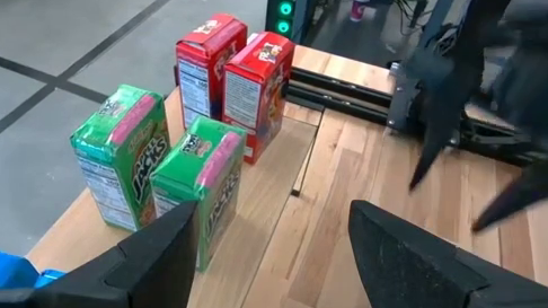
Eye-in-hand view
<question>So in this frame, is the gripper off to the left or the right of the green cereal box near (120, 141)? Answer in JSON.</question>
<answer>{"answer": "right"}</answer>
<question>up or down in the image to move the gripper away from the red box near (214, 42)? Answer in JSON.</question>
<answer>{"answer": "down"}</answer>
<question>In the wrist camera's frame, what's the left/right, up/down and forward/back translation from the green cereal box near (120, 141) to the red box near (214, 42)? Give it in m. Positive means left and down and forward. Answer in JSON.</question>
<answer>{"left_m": -0.062, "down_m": -0.099, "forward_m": 0.088}</answer>
